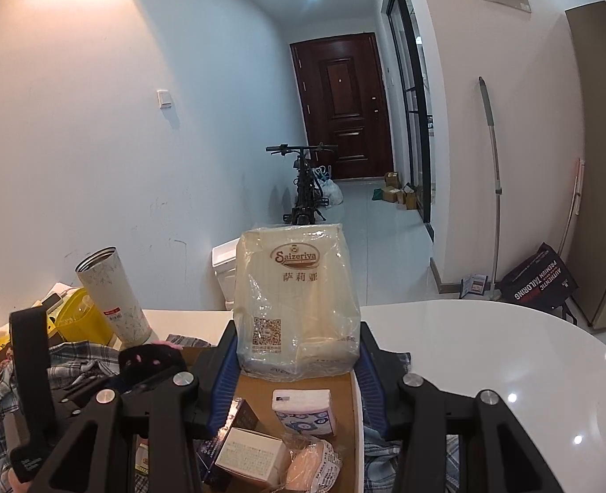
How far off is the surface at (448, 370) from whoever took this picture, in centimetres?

The surface at (448, 370) sits about 27.3 centimetres away.

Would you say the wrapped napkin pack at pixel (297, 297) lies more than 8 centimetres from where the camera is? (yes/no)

Yes

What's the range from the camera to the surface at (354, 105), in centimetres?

Roughly 338.2 centimetres.

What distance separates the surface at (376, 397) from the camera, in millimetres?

The surface at (376, 397) sits about 78 millimetres away.

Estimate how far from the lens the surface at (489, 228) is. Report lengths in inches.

Its depth is about 45.7 inches.

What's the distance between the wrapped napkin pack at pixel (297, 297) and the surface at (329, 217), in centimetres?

It comes to 269.0 centimetres.

